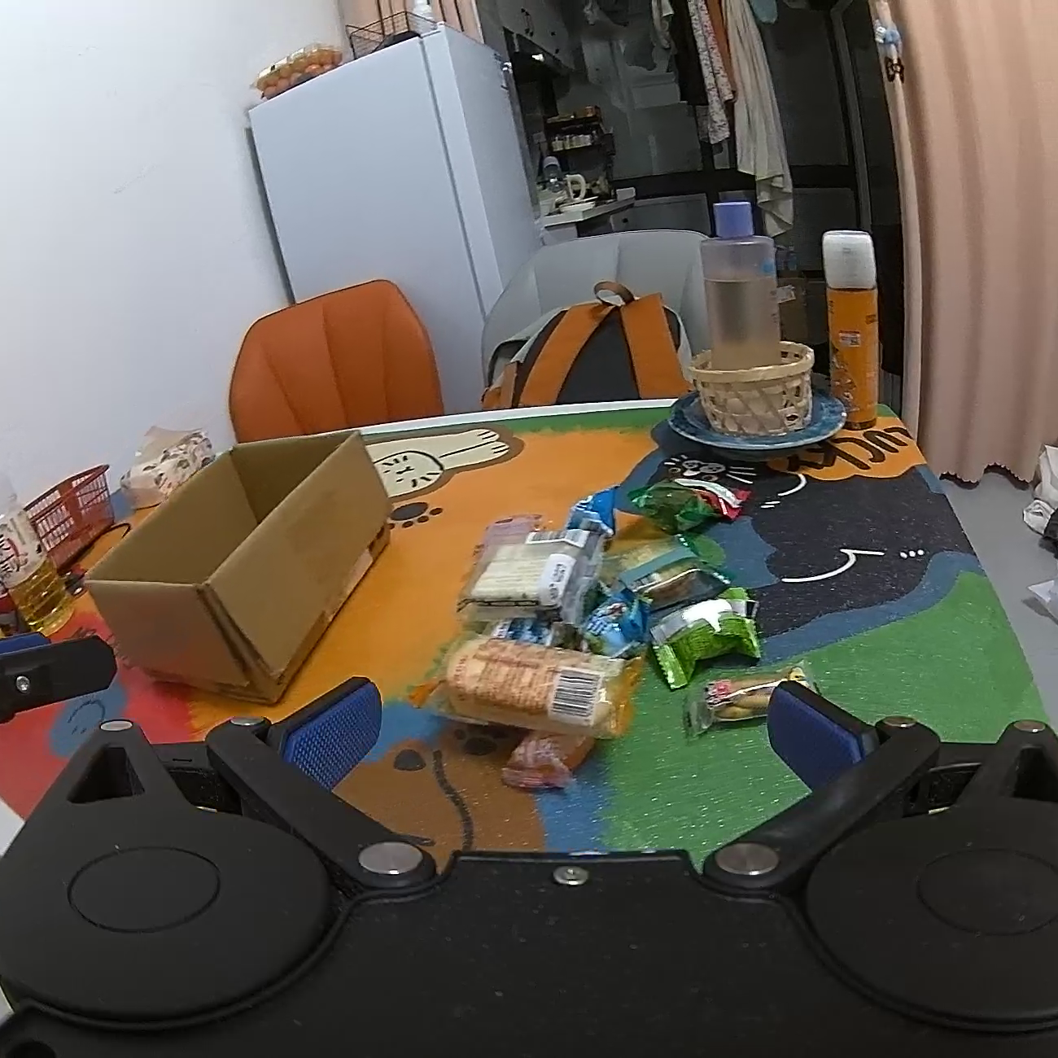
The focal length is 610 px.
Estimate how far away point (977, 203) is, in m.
1.19
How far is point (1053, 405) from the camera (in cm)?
145.0
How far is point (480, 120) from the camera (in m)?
1.12
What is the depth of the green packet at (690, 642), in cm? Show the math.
Actual size ≈ 6.0 cm
Endpoints: (654, 656), (755, 620)
Size in pixels = √((755 - 654)² + (656 - 620)²) = 107 px
Depth = focal length · actual size / size in pixels = 610 · 6.0 / 107 = 34.2 cm
